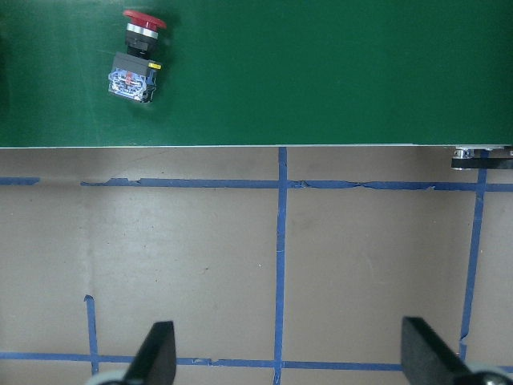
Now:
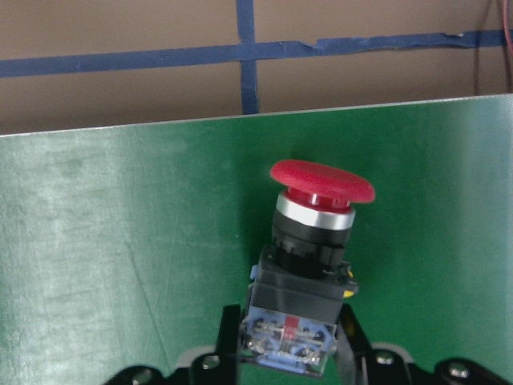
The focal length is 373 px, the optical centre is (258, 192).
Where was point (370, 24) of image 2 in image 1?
out of view
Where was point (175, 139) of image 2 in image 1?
out of view
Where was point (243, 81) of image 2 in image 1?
out of view
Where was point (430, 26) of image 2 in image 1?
out of view
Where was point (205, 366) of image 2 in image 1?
on the gripper
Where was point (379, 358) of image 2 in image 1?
on the gripper
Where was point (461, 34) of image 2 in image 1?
out of view
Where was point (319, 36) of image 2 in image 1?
out of view
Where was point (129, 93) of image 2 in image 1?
out of view
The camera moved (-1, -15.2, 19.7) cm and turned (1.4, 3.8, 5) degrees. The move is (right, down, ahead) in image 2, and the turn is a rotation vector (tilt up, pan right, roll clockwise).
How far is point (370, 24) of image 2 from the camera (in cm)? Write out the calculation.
Match in image 1: out of view, so can't triangulate
Estimated depth ≈ 22.6 cm
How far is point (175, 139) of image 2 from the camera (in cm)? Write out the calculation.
Match in image 1: out of view, so can't triangulate
Estimated depth ≈ 16.4 cm
